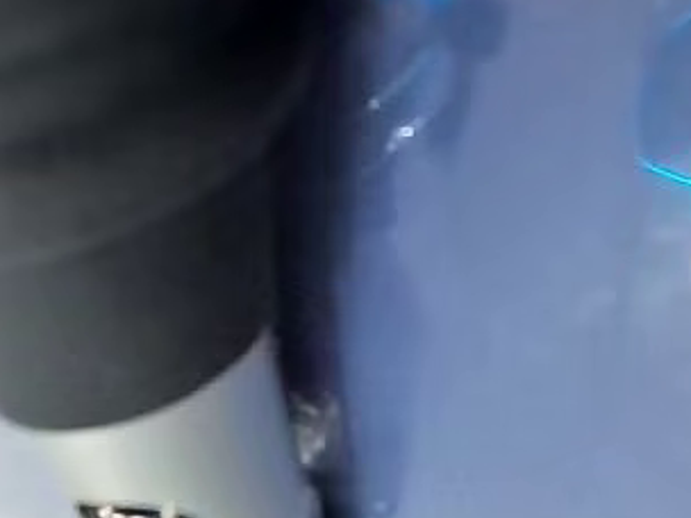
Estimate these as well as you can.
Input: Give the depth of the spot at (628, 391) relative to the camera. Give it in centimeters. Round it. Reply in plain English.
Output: The camera sees the spot at (628, 391) at a depth of 8 centimeters.
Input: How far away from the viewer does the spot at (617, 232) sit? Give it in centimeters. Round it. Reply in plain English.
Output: From the lens, the spot at (617, 232) is about 8 centimeters away.
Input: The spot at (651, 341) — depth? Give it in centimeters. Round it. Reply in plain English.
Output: The z-distance from the camera to the spot at (651, 341) is 8 centimeters.
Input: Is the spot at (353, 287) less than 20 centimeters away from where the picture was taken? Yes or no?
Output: Yes
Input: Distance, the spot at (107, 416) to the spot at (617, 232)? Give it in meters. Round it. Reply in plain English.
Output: The segment joining the spot at (107, 416) and the spot at (617, 232) has a length of 0.06 meters.
